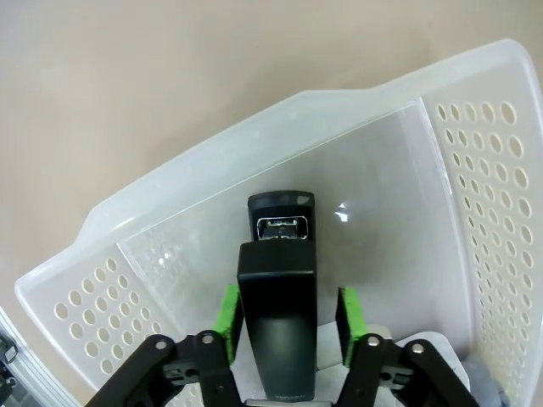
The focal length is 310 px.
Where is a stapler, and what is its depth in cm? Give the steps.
Position in the image: (279, 281)
Endpoints: (241, 295), (316, 295)
Apparent size = 316 - 241 = 75 px
Physical size ≈ 2.8 cm
Depth = focal length · physical size / apparent size = 310 · 2.8 / 75 = 11.6 cm
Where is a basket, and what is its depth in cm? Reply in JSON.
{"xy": [255, 136], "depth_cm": 15.0}
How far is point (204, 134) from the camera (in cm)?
15.2
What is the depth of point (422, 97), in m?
0.137
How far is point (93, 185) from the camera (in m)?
0.165
